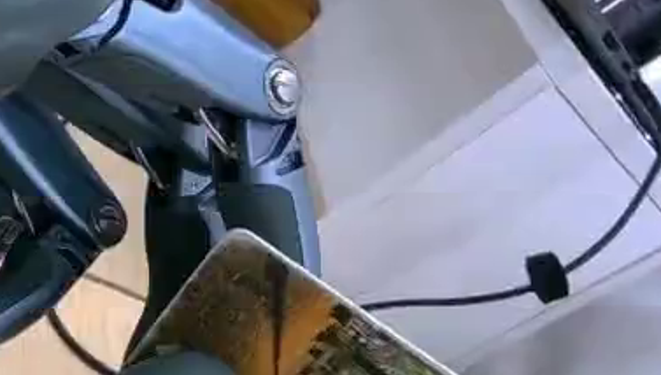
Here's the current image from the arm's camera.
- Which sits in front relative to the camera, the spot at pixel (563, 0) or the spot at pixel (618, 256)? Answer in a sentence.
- Looking at the spot at pixel (563, 0) and the spot at pixel (618, 256), what sits nearer the lens is the spot at pixel (563, 0).
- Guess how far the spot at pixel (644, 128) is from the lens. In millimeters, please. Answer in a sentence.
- From the viewpoint of this photo, the spot at pixel (644, 128) is 398 millimetres away.
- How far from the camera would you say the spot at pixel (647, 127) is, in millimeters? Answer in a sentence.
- The camera sees the spot at pixel (647, 127) at a depth of 399 millimetres.
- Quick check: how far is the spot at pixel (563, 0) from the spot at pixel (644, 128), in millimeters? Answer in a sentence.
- As the crow flies, the spot at pixel (563, 0) to the spot at pixel (644, 128) is 74 millimetres.
